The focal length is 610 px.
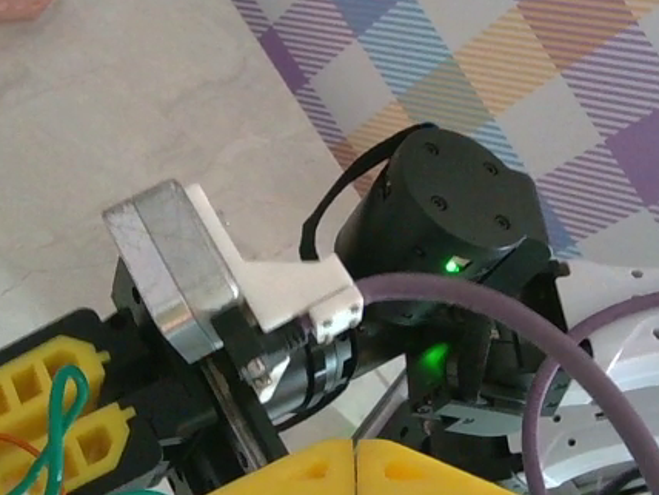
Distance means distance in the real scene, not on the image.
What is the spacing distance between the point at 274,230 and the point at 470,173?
0.377 m

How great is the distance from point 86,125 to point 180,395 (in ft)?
1.149

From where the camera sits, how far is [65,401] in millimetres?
189

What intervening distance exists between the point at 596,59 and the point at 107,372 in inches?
23.64

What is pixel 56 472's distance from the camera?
177 millimetres

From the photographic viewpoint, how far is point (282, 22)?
78.5 cm

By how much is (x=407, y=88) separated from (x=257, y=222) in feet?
0.928

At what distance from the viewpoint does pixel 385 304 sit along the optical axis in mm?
237

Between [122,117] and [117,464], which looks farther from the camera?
[122,117]

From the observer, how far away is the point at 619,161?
645mm

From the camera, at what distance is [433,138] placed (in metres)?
0.229

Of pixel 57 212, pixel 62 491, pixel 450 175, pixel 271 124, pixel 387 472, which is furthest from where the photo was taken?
pixel 271 124

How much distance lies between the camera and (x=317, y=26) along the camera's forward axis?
0.763 meters

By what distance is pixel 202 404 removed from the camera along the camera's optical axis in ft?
0.667

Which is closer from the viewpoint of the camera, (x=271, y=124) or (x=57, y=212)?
(x=57, y=212)

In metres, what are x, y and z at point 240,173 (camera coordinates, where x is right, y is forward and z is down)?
(-0.085, 0.590, -0.072)

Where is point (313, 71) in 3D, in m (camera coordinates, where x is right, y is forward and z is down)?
(-0.021, 0.787, -0.229)

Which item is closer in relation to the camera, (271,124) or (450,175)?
(450,175)

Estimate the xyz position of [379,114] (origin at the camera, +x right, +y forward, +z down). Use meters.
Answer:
(0.064, 0.762, -0.167)

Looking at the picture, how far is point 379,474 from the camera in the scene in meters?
0.078

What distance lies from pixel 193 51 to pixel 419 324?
1.509 ft

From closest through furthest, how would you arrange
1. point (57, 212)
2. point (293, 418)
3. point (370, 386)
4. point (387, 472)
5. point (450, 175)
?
point (387, 472) → point (450, 175) → point (293, 418) → point (57, 212) → point (370, 386)

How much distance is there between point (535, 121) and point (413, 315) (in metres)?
0.505
